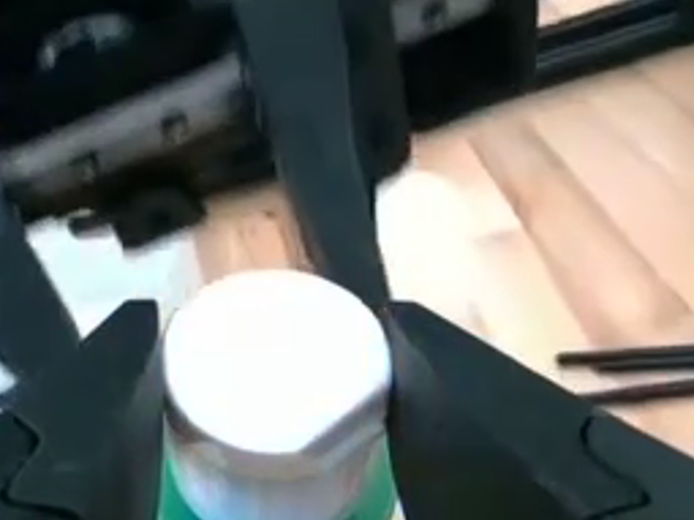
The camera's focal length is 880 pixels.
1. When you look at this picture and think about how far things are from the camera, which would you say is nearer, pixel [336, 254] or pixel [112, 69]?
pixel [336, 254]
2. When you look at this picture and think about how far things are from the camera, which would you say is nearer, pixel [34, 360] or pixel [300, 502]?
pixel [300, 502]
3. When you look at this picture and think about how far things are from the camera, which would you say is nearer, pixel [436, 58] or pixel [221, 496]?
pixel [221, 496]
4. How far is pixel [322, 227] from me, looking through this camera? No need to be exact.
around 14 cm
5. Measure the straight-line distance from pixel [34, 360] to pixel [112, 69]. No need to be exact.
around 7 cm
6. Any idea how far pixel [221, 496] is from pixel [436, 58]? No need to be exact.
around 13 cm
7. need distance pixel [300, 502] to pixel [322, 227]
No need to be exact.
around 5 cm
